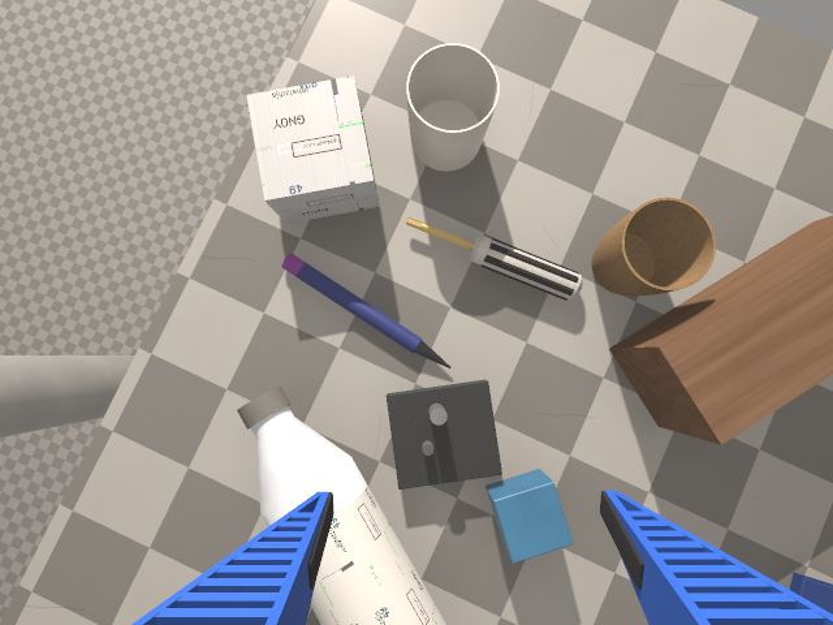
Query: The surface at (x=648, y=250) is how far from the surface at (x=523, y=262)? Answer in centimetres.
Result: 9
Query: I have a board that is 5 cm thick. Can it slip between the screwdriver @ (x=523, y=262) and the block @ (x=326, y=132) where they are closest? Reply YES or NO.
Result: NO.
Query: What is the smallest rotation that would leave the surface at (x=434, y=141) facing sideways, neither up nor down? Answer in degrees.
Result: 1
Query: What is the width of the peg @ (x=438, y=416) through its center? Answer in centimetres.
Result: 1
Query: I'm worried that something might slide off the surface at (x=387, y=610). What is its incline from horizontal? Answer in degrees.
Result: 25
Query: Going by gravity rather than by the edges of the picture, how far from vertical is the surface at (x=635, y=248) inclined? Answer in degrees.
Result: 90
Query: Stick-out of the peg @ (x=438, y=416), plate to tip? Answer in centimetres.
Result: 3
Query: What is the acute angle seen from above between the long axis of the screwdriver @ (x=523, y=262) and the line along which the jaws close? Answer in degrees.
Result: 23
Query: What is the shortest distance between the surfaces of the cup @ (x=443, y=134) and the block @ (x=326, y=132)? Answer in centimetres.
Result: 3
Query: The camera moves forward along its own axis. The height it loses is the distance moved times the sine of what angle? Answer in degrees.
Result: 85
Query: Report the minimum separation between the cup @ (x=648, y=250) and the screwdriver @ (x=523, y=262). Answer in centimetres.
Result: 1
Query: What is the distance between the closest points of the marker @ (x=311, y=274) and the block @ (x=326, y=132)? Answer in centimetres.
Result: 2
